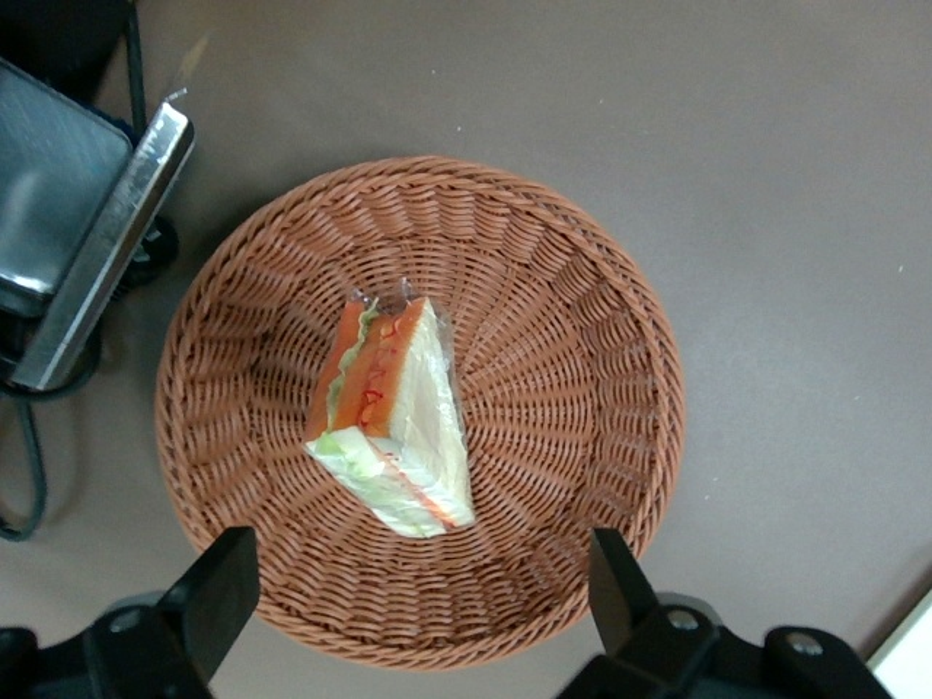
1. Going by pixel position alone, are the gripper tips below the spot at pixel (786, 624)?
no
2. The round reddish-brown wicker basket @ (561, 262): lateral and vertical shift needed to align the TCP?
right by 6.5 cm, up by 7.9 cm
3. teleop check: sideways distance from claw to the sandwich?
left by 1.9 cm
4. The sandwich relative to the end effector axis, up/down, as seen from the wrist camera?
up by 1.5 cm
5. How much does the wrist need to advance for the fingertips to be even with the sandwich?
about 7.8 cm
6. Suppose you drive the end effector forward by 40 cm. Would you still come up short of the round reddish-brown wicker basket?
no
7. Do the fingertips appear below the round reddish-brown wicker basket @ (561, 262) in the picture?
yes
